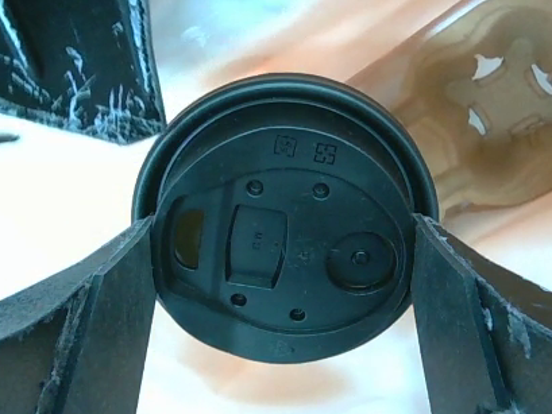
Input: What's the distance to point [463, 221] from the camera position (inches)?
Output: 12.0
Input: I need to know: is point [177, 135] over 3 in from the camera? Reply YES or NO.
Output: YES
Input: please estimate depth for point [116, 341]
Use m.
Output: 0.106
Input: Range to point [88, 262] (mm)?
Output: 110
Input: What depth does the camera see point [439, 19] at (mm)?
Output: 280
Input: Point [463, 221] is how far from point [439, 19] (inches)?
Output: 4.6
